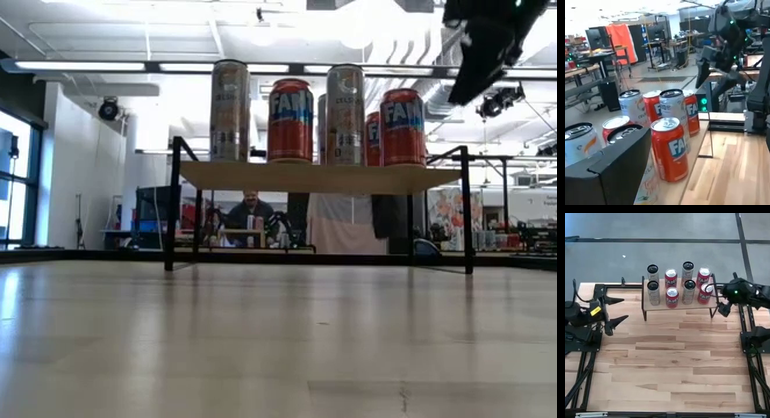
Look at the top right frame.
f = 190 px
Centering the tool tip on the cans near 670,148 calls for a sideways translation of 0.053 metres left.
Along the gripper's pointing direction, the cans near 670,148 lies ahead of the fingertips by 0.192 metres.
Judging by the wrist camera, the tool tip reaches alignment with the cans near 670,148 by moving down.
